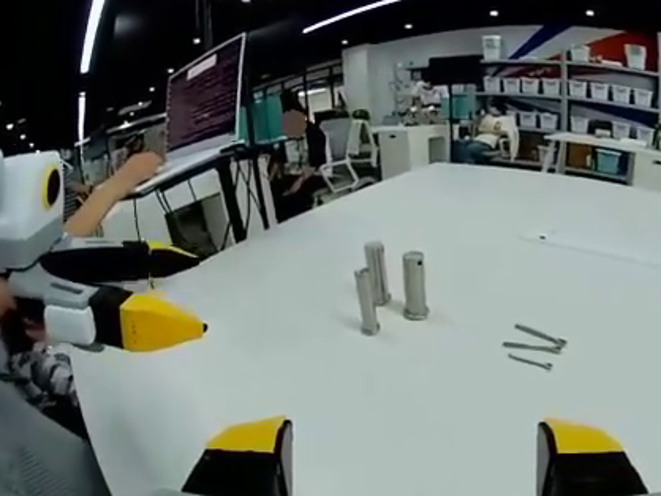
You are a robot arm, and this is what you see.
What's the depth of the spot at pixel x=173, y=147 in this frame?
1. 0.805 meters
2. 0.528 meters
1
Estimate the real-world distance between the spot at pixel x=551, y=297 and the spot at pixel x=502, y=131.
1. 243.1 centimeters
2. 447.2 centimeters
2
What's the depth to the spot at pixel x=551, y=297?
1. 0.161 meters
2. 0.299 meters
2
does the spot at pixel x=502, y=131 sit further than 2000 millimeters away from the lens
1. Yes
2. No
1
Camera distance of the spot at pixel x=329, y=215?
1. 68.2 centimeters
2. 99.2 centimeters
1
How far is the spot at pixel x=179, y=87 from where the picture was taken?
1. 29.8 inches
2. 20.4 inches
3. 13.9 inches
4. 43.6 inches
1
